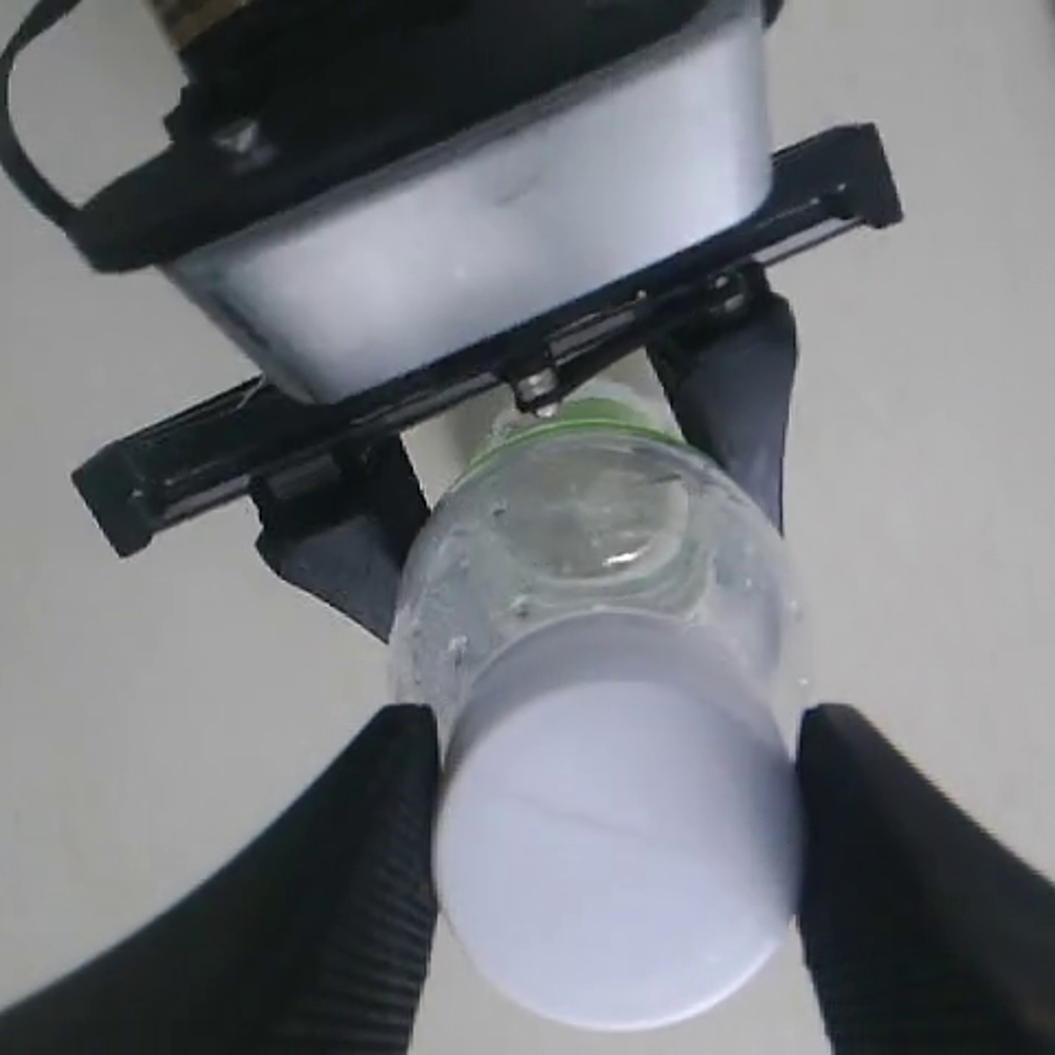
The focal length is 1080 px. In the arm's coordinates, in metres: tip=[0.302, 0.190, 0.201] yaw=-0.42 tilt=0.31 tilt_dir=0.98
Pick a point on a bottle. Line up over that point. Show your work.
Bottle: pixel (598, 636)
Where the gripper would land: (560, 556)
Offset right in the picture ~ -0.003 m
Offset up in the picture ~ 0.018 m, after correcting for the viewing angle (in raw pixels, the point is below the landing spot)
Picture right, in the arm's axes = (cos(yaw), sin(yaw)) = (cos(-0.42), sin(-0.42)) = (0.913, -0.408)
Picture up, in the arm's axes = (-sin(yaw), cos(yaw)) = (0.408, 0.913)
Move = offset right * picture right + offset up * picture up = -0.003 * (0.913, -0.408) + 0.018 * (0.408, 0.913) = (0.005, 0.018) m
Goal = tip + move = (0.302, 0.190) + (0.005, 0.018) = (0.307, 0.208) m
Length of the move = sqrt(0.005**2 + 0.018**2) = 0.019 m
Lined up before moving (within 0.02 m)? 0.019 < 0.02, so yes
